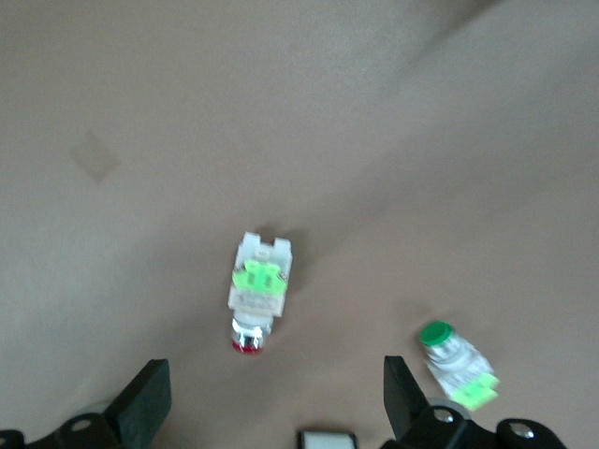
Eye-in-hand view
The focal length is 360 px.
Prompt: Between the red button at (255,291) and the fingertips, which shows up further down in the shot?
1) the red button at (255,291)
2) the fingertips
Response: 2

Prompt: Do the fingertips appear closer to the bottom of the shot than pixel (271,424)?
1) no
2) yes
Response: 1

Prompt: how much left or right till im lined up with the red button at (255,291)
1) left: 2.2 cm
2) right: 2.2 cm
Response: 1

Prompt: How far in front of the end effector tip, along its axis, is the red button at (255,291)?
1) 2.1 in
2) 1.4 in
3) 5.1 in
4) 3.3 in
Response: 4

